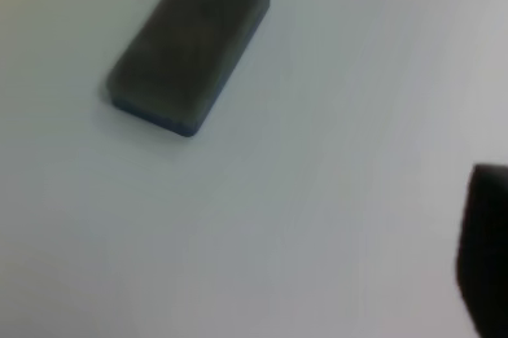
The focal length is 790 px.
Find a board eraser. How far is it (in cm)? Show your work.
Pixel: (170, 74)
Endpoints: (151, 16), (235, 65)
Span in the image = sqrt((235 - 151)^2 + (65 - 16)^2) = 97 px
Physical span ≈ 5.5 cm
Depth = focal length * physical span / span in the image = 790 * 5.5 / 97 = 44.8 cm
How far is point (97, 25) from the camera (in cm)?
46.4
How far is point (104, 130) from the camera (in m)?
0.42
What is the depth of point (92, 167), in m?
0.41
